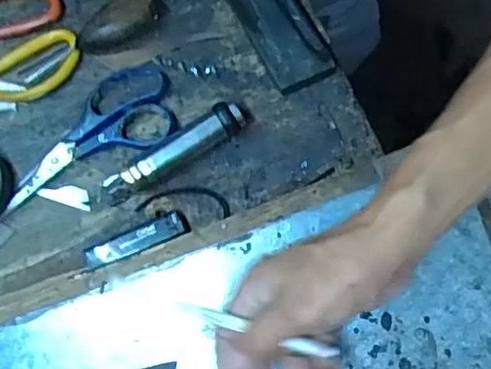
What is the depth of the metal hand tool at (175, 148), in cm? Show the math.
Opposite edges: (105, 202), (243, 108)
Actual size parallel to the image plane ≈ 13.2 cm
Size in the image = sqrt((243 - 105)^2 + (202 - 108)^2) = 167 px
Focal length ≈ 590 px
Distance from the camera = focal length * actual size / size in the image = 590 * 13.2 / 167 = 46.6 cm
